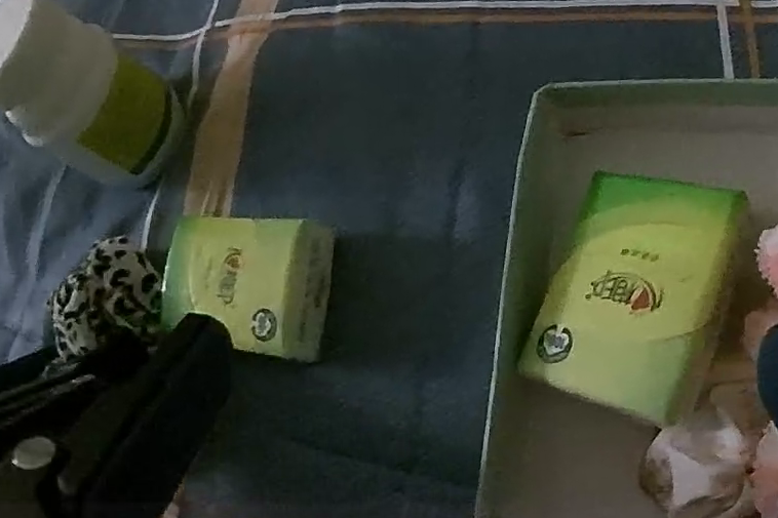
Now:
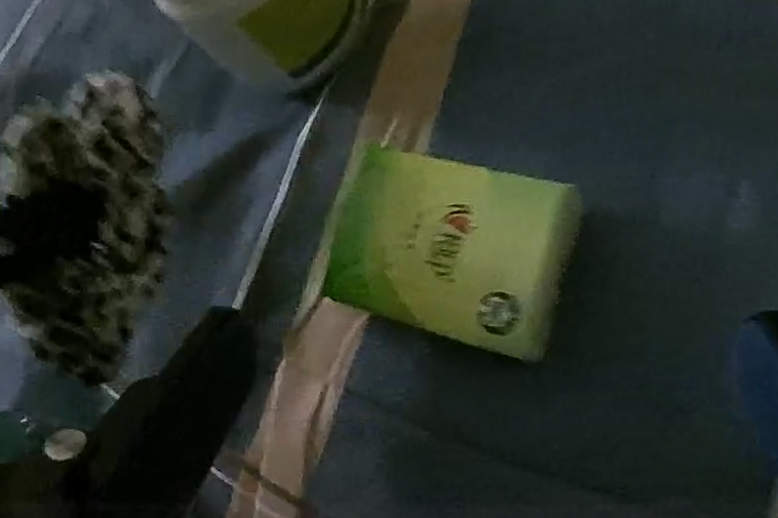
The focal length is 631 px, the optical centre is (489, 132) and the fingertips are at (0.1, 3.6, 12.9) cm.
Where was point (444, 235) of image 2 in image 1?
[226, 273]
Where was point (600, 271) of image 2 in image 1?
[354, 282]
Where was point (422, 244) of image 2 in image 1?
[213, 282]
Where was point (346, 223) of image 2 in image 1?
[171, 276]
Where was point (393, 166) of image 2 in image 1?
[195, 228]
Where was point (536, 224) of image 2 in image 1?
[282, 253]
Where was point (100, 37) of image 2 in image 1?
[7, 166]
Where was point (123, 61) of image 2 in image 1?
[25, 182]
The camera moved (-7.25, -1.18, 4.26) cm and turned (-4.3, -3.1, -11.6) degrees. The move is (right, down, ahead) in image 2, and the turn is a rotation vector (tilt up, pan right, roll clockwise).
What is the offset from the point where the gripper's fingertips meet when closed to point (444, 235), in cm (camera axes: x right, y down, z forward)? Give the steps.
Same point in image 1: (226, 273)
Lens distortion: too large to triangulate
Depth by eye ≈ 16.1 cm
Right of the camera = (x - centre x) * depth / focal length = (444 - 489) * 16.1 / 631 = -1.1 cm
Down from the camera = (y - centre y) * depth / focal length = (235 - 132) * 16.1 / 631 = 2.6 cm
From the fingertips = (right, down, depth) - fingertips = (-1.1, 2.6, 16.1) - (0.1, 3.6, 12.9) = (-1.2, -1.0, 3.2) cm
If I closed now, would that point be between the fingertips? no
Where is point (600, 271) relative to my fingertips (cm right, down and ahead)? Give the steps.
Same point in image 1: (354, 282)
Lens distortion: small
Corrected for the turn = (354, 282) rotated by (4.3, 3.1, 11.6) degrees = (369, 206)
Shift in x = 369 - 600 = -231 px
Pixels from centre = 369 - 489 = -120 px
Depth = (focal length * move right - pixels from centre * move ahead) / shift = (631 * (-7.25) - (-120) * 4.26) / (-231) = (-4574.75 - (-511.2)) / (-231) = -4063.55 / (-231) = 17.6 cm
Right of the camera ≈ 3.2 cm
Down from the camera ≈ 4.0 cm
From the fingertips = (right, down, depth) - fingertips = (3.2, 4.0, 17.6) - (0.1, 3.6, 12.9) = (3.1, 0.4, 4.7) cm
If I closed now, would that point be between the fingertips? no
